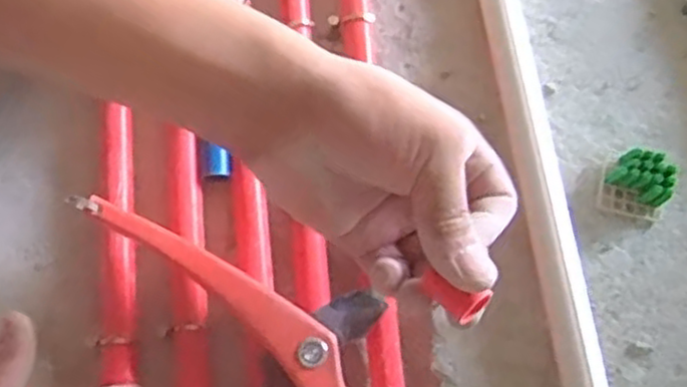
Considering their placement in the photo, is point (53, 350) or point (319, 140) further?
point (53, 350)

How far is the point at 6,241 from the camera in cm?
47.0

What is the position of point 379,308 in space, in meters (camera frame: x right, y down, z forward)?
(0.021, 0.068, 0.432)

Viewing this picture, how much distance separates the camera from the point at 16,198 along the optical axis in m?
0.479

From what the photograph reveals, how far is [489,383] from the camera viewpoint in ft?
1.477

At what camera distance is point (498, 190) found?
14.14 inches

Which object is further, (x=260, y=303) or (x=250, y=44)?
(x=260, y=303)

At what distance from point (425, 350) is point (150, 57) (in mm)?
250

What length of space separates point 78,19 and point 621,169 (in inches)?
13.26

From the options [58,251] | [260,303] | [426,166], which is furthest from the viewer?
[58,251]

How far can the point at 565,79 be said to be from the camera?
1.680 feet

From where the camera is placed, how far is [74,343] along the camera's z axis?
1.462 ft

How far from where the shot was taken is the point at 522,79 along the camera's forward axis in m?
0.492

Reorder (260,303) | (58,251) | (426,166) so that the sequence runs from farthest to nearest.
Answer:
(58,251) → (260,303) → (426,166)

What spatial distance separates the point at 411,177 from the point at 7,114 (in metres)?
0.317

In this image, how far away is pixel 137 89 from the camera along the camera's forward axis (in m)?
0.319

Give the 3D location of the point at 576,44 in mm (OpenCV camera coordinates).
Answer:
(166, -106, 520)

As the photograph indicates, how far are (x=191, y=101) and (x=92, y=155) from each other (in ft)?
0.606

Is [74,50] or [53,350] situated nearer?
[74,50]

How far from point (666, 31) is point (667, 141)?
8.5cm

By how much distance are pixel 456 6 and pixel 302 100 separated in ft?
0.847

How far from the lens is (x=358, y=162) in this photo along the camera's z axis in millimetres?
315

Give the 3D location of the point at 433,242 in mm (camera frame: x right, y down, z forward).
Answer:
(39, 21, 314)
